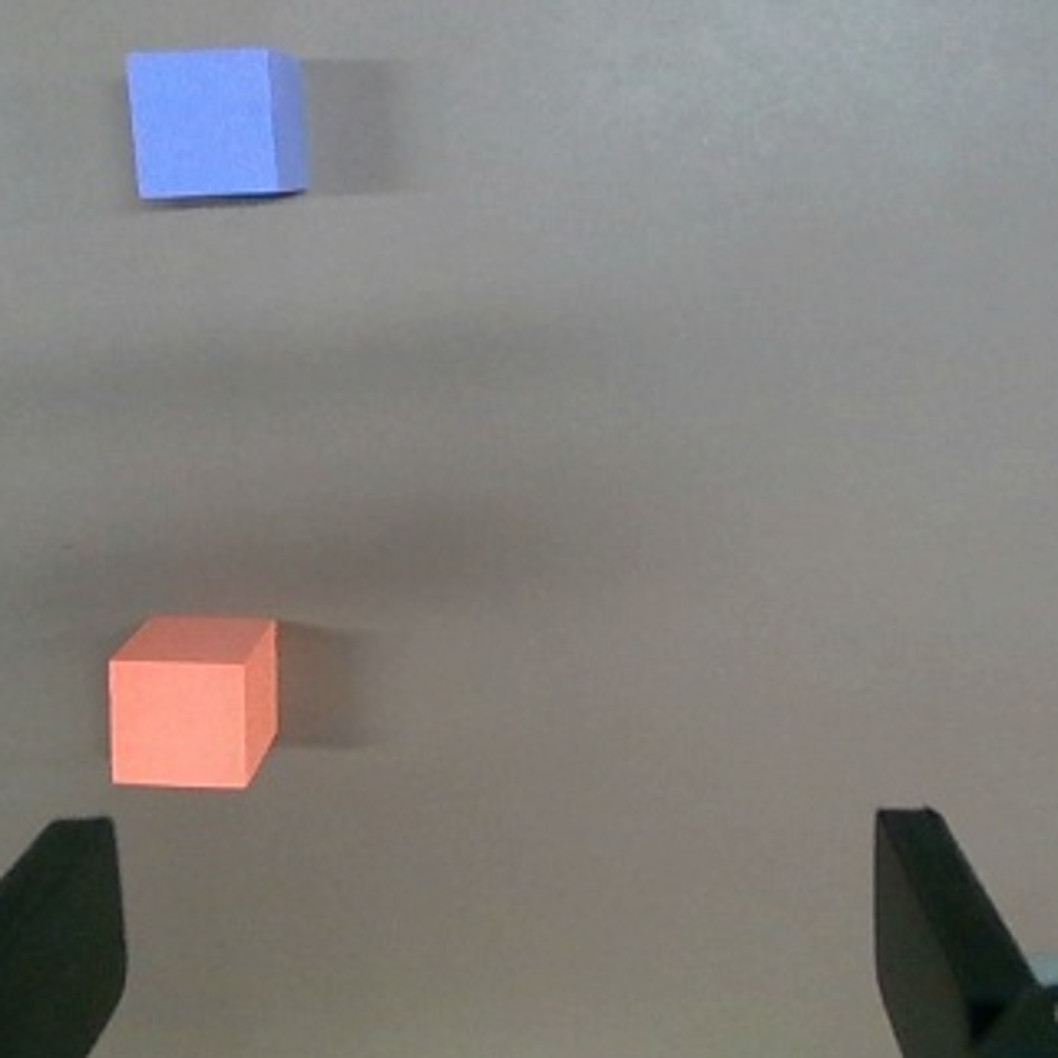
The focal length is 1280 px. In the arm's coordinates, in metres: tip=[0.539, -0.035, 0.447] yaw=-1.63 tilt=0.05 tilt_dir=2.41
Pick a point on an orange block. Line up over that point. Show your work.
Orange block: pixel (193, 702)
Where the gripper would land: (577, 353)
Error right in the picture ≈ -0.172 m
Error up in the picture ≈ -0.149 m
Picture right, in the arm's axes = (cos(yaw), sin(yaw)) = (cos(-1.63), sin(-1.63)) = (-0.059, -0.998)
Picture up, in the arm's axes = (-sin(yaw), cos(yaw)) = (0.998, -0.059)
Move = error right × picture right + error up × picture up = -0.172 × (-0.059, -0.998) + (-0.149) × (0.998, -0.059) = (-0.139, 0.180) m
Target = tip + move = (0.539, -0.035) + (-0.139, 0.180) = (0.400, 0.145) m
Length of the move = √((-0.139)² + 0.180²) = 0.227 m
Lined up already (within 0.02 m)? 0.227 ≥ 0.02, so no
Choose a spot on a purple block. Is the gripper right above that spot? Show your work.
Purple block: pixel (219, 120)
Where the gripper would land: (577, 353)
Error right in the picture ≈ -0.147 m
Error up in the picture ≈ 0.107 m
Picture right, in the arm's axes = (cos(yaw), sin(yaw)) = (cos(-1.63), sin(-1.63)) = (-0.059, -0.998)
Picture up, in the arm's axes = (-sin(yaw), cos(yaw)) = (0.998, -0.059)
Move = error right × picture right + error up × picture up = -0.147 × (-0.059, -0.998) + 0.107 × (0.998, -0.059) = (0.115, 0.140) m
Target = tip + move = (0.539, -0.035) + (0.115, 0.140) = (0.654, 0.105) m
Length of the move = √(0.115² + 0.140²) = 0.181 m
Lined up (within 0.02 m)? 0.181 ≥ 0.02, so no
